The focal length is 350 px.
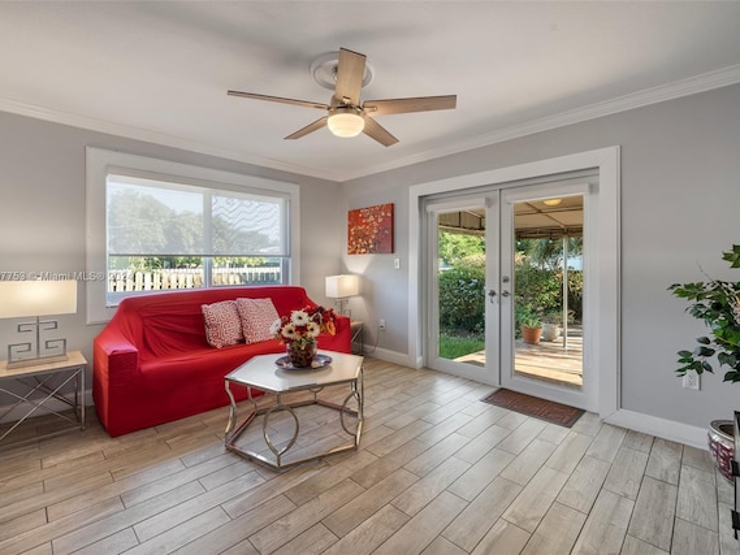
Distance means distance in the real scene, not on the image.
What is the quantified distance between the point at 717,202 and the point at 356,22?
2535mm

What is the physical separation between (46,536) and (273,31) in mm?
2717

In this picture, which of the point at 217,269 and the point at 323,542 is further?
the point at 217,269

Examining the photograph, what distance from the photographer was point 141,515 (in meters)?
1.79

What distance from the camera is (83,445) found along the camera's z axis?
2484mm

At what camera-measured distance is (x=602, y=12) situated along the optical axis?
1.71m

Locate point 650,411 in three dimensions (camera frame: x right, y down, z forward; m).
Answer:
(2.07, 0.98, 2.50)

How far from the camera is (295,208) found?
4507mm

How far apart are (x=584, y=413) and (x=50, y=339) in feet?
14.7

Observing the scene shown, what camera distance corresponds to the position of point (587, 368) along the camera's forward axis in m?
2.95

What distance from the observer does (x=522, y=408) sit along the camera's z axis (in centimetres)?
298

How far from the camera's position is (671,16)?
173 cm

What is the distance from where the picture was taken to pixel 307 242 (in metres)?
4.65

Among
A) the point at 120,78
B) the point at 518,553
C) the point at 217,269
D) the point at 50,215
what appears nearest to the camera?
the point at 518,553

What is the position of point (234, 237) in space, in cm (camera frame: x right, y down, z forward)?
(-155, -46, 410)

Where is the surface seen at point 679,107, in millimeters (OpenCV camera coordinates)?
(2161, -1186, 2367)

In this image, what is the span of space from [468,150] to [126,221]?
3.40 m

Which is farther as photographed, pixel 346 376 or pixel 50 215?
pixel 50 215

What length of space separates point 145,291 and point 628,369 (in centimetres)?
434

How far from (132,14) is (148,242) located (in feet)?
7.12

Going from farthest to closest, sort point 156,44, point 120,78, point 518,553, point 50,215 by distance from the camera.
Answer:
1. point 50,215
2. point 120,78
3. point 156,44
4. point 518,553

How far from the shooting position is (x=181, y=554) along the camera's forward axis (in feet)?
5.05

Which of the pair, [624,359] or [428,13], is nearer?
[428,13]
